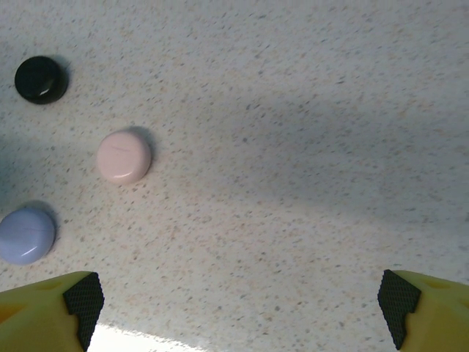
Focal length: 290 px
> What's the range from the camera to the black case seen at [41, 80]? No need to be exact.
28 centimetres
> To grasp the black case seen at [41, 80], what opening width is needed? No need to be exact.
5 centimetres
